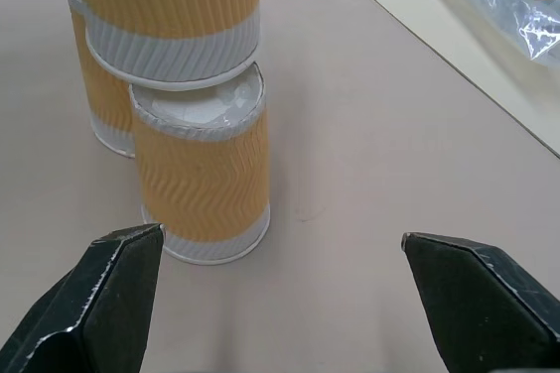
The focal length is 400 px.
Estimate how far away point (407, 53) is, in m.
0.334
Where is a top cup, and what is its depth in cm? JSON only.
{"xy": [164, 35], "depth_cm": 13.3}
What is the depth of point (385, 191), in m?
0.248
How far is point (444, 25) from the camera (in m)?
0.344
